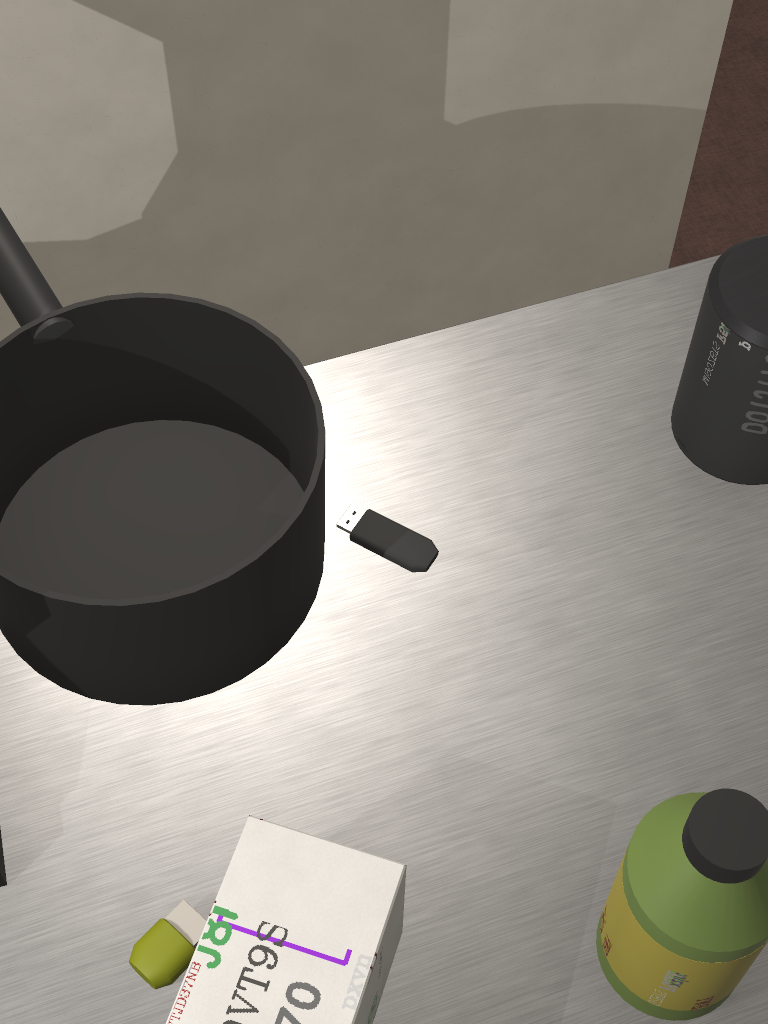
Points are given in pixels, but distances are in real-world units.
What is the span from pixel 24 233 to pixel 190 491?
0.448m

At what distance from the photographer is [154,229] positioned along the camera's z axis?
1.152 m

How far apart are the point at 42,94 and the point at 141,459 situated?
0.382 meters

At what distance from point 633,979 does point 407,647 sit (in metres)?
0.188

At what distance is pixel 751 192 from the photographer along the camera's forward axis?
2152 millimetres

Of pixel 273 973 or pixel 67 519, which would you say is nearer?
pixel 273 973

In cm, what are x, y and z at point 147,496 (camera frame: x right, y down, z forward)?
(-11.8, -0.8, 74.4)

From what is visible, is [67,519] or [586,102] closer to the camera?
[67,519]

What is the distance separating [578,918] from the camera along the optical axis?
631 millimetres

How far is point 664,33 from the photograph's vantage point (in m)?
1.171

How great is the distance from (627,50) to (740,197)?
1.030 meters

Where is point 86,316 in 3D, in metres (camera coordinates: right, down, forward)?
(-0.140, -0.092, 0.700)

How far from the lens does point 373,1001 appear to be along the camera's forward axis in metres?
0.581

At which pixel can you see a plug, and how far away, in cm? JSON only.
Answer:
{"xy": [388, 539], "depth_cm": 72.8}

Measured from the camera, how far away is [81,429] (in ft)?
2.486

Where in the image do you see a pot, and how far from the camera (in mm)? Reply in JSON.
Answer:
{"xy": [152, 490], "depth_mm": 746}

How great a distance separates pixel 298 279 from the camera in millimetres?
1254

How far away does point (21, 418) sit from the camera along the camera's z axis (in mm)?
720
